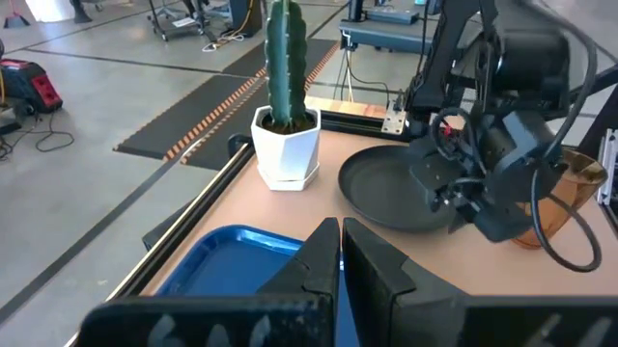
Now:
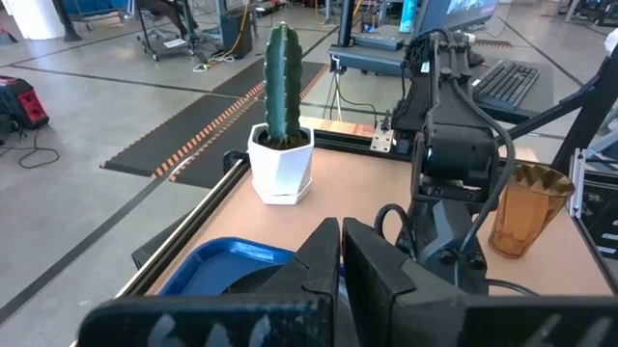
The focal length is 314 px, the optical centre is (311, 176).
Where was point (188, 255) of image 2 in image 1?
[194, 245]
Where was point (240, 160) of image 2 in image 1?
[246, 144]
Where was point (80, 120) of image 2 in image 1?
[92, 103]
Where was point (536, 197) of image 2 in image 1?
[564, 184]
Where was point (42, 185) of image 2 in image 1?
[58, 168]
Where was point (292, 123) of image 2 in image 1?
[297, 105]
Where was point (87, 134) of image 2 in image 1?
[99, 117]
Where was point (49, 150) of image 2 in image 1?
[64, 134]
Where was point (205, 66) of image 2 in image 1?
[214, 45]
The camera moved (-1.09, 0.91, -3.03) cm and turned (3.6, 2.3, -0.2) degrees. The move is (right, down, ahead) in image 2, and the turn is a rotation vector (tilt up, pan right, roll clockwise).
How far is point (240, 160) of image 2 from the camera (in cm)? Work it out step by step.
Match in image 1: (246, 144)
Lens distortion: small
Corrected for the turn = (246, 144) rotated by (-3.6, -2.3, 0.2) degrees = (233, 163)
Disparity in x = 233 - 240 = -7 px, too small to triangulate
Estimated depth ≈ 80.0 cm
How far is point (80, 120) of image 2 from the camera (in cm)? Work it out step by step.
Match in image 1: (92, 103)
Lens distortion: small
Corrected for the turn = (92, 103) rotated by (-3.6, -2.3, 0.2) degrees = (76, 121)
Disparity in x = 76 - 80 = -4 px, too small to triangulate
Estimated depth ≈ 290.8 cm
